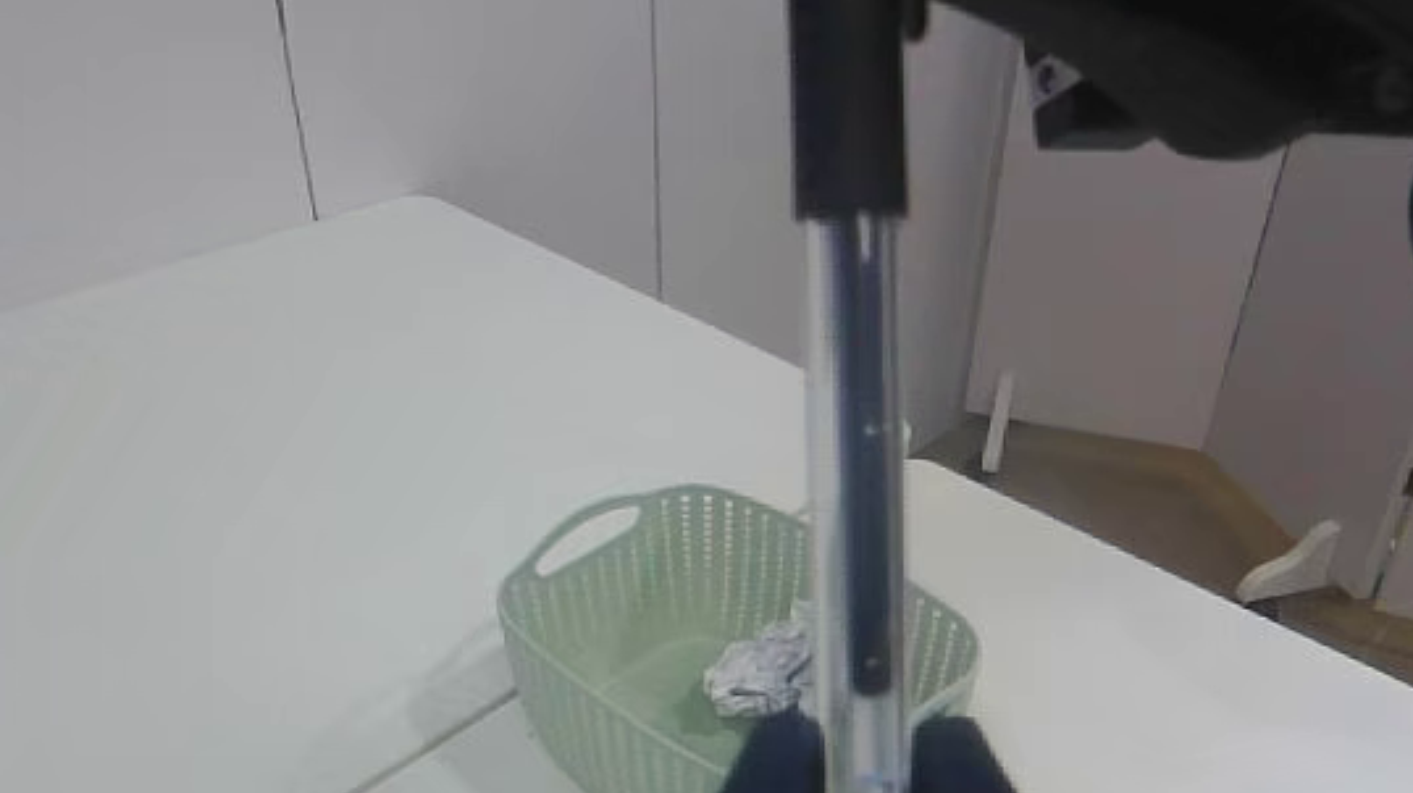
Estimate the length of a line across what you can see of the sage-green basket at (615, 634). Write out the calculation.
Real size ≈ 16.2 cm
Edges: (568, 772), (710, 488)
Apparent size = √((710 - 568)² + (772 - 488)²) = 318 px
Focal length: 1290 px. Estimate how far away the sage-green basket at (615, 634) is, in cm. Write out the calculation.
Depth = focal length × real size / apparent size = 1290 × 16.2 / 318 = 65.7 cm
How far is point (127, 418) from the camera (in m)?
0.871
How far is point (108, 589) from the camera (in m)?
0.726
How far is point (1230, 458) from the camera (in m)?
2.135
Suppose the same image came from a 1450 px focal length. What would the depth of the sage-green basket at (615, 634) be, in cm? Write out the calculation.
Depth = focal length × real size / apparent size = 1450 × 16.2 / 318 = 73.9 cm
